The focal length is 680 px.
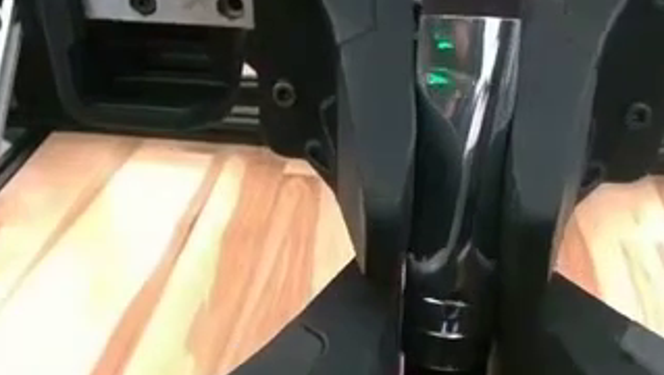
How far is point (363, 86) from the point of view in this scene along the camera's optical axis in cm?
10.0

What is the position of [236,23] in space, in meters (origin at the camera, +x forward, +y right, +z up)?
(0.158, -0.022, 0.038)

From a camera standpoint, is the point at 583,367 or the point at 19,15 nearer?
the point at 583,367

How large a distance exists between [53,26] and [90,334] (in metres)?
0.239

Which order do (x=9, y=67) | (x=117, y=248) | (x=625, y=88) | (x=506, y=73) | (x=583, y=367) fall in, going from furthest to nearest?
(x=9, y=67) → (x=117, y=248) → (x=625, y=88) → (x=506, y=73) → (x=583, y=367)

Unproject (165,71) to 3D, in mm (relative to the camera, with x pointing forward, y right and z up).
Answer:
(171, -41, 29)

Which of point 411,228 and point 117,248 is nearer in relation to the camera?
point 411,228

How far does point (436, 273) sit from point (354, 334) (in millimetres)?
20

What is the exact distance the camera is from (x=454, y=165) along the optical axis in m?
0.088

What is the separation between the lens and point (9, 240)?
424mm

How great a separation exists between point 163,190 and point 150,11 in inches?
12.30

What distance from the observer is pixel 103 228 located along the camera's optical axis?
0.431 metres

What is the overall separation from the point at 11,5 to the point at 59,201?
136mm

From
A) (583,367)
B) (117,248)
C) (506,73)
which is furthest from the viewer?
(117,248)

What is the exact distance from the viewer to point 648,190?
1.494 ft

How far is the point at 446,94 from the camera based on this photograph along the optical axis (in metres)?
0.089

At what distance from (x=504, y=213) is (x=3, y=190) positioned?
447 mm

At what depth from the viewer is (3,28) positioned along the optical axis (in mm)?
457

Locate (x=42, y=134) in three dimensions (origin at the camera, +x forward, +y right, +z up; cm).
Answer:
(51.3, -21.3, 4.0)

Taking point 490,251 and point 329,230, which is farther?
point 329,230

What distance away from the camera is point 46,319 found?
373 millimetres

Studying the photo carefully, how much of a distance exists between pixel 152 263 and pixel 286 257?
77mm

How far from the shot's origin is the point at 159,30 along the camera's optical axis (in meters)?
0.166
